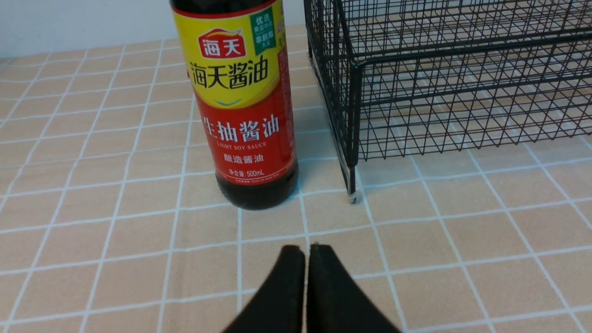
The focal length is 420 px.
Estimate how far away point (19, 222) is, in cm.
33.5
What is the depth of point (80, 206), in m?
0.345
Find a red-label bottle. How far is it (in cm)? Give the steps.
Location: (240, 106)
Opposite edges: (198, 106), (290, 97)
Apparent span = sqrt((290 - 198)^2 + (106 - 97)^2) = 92 px
Actual span ≈ 6.1 cm
Depth = focal length * actual span / apparent span = 420 * 6.1 / 92 = 27.8 cm
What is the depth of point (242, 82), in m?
0.249
